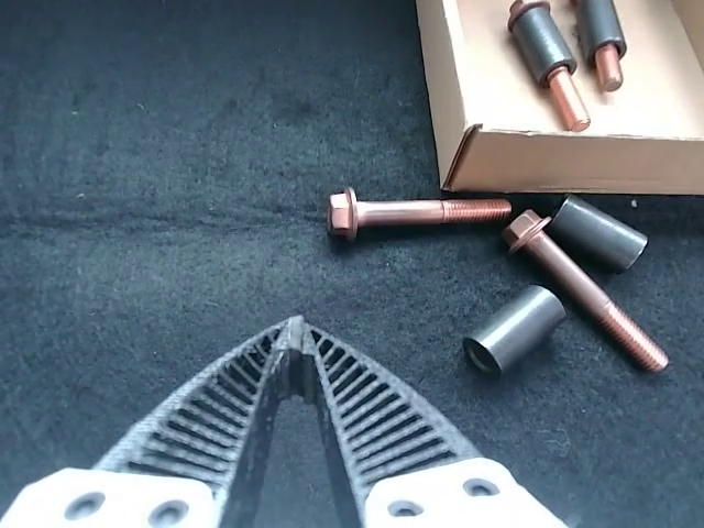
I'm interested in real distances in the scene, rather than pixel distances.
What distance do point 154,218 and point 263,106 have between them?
0.067 metres

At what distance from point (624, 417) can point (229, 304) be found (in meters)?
0.141

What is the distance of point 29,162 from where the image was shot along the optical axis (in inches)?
7.55

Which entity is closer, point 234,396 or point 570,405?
point 234,396

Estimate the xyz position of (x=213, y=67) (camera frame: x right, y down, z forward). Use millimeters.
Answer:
(-56, -83, 220)

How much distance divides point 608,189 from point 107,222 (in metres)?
0.197

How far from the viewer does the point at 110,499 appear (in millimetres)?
70

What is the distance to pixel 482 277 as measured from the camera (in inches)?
7.43

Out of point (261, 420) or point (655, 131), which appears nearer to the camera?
point (261, 420)

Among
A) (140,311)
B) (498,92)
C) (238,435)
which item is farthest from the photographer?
(498,92)

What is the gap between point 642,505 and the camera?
0.160 m

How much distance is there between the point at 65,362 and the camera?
0.532 ft

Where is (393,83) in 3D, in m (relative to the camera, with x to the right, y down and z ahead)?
(0.023, -0.078, 0.226)

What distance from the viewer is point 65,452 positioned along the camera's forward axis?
151 mm

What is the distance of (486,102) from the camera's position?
0.221m

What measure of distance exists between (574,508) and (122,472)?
14.2 centimetres

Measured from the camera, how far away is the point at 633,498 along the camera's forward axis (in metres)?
0.161

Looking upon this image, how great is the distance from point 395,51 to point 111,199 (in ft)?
0.465

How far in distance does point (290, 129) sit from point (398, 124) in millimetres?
46

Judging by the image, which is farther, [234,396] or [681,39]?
[681,39]

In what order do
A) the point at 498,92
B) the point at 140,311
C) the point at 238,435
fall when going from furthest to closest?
the point at 498,92 > the point at 140,311 > the point at 238,435

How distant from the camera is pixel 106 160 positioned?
195mm

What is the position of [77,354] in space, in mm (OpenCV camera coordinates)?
(-86, 32, 164)
